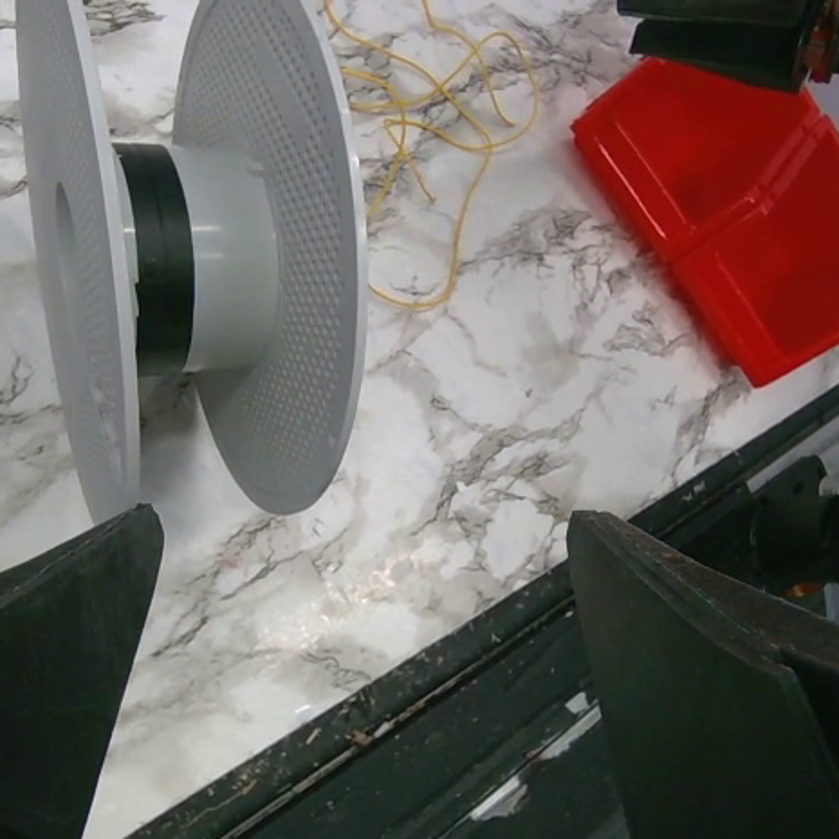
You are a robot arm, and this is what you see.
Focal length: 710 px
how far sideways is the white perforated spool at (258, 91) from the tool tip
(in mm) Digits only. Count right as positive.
-40
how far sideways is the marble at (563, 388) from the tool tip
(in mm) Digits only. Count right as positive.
118
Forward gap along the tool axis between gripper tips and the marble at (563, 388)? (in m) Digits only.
0.25
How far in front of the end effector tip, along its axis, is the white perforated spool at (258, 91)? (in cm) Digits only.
16
